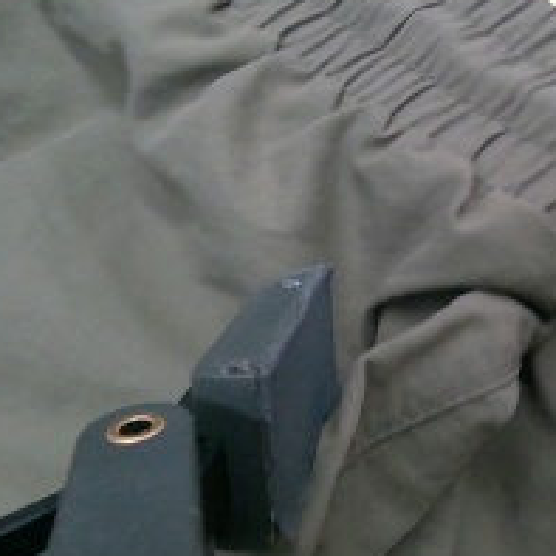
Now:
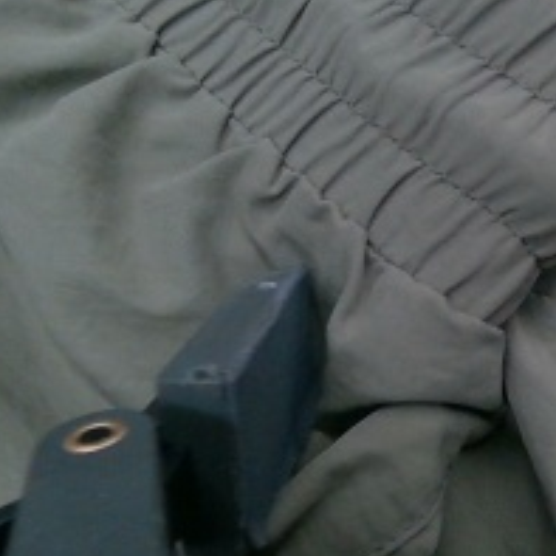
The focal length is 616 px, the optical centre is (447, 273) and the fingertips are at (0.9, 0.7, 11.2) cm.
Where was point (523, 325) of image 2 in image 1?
out of view
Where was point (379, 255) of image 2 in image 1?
[483, 183]
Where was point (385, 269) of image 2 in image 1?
[489, 192]
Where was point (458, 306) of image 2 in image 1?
[549, 221]
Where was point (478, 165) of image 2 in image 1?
out of view
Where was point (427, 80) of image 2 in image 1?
[510, 75]
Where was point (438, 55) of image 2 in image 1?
[515, 61]
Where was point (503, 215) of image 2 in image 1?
out of view
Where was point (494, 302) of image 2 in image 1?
out of view
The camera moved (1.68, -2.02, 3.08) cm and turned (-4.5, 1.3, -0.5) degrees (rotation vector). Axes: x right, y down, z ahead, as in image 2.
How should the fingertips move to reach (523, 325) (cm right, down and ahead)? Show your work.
Same point in image 1: out of view, so can't triangulate
Estimated depth ≈ 8.8 cm
Right of the camera = (x − centre x) × depth ÷ focal length = (523 − 447) × 8.8 ÷ 616 = 1.1 cm
Down from the camera = (y − centre y) × depth ÷ focal length = (325 − 273) × 8.8 ÷ 616 = 0.7 cm
From the fingertips = (right, down, depth) − fingertips = (1.1, 0.7, 8.8) − (0.9, 0.7, 11.2) = (0.2, 0.0, -2.4) cm
If I closed now, would that point be between the fingertips? yes
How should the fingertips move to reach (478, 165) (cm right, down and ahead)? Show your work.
Same point in image 1: out of view, so can't triangulate
Estimated depth ≈ 8.7 cm
Right of the camera = (x − centre x) × depth ÷ focal length = (478 − 447) × 8.7 ÷ 616 = 0.4 cm
Down from the camera = (y − centre y) × depth ÷ focal length = (165 − 273) × 8.7 ÷ 616 = -1.5 cm
From the fingertips = (right, down, depth) − fingertips = (0.4, -1.5, 8.7) − (0.9, 0.7, 11.2) = (-0.5, -2.2, -2.5) cm
If I closed now, would that point be between the fingertips? no
